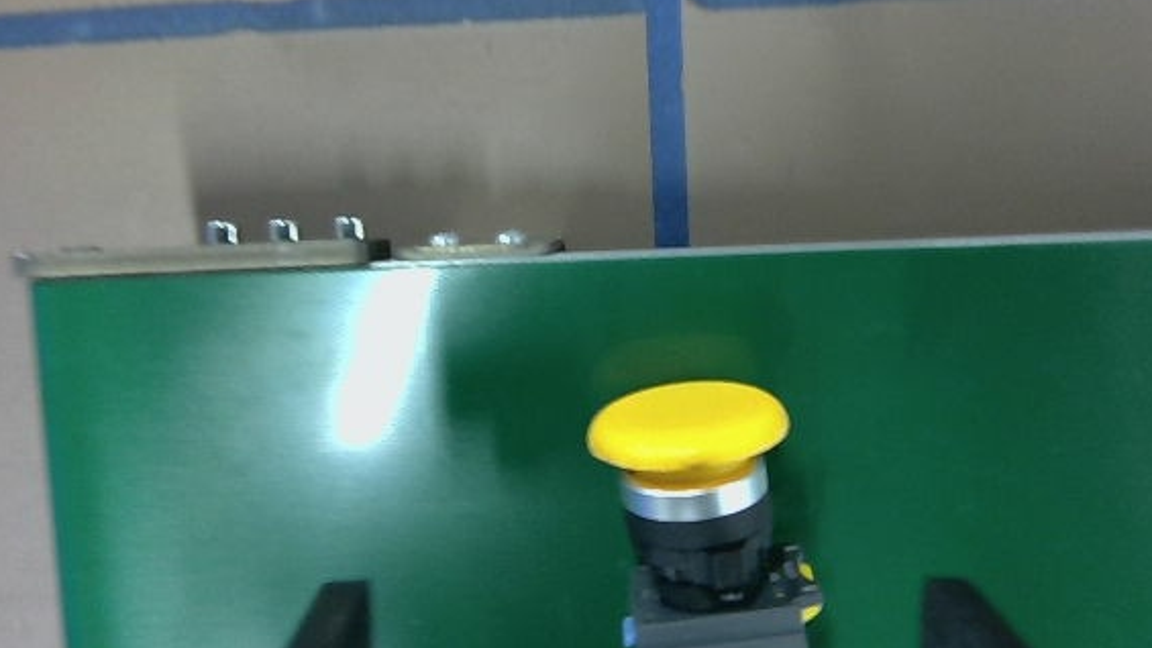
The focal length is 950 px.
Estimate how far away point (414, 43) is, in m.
0.270
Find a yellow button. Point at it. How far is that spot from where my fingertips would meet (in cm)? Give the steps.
Where the fingertips would meet: pixel (655, 603), depth ≈ 16.0 cm
Yellow button: pixel (696, 433), depth ≈ 19.1 cm
Ahead = object depth − fingertip depth = 19.1 − 16.0 = 3.1 cm
Right of the fingertips ≈ 1.1 cm
Down from the fingertips ≈ -2.3 cm
Distance = √(ahead² + right² + down²) = √(3.1² + 1.1² + (-2.3)²) = 4.0 cm
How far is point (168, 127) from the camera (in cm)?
27.4
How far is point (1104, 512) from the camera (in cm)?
20.8
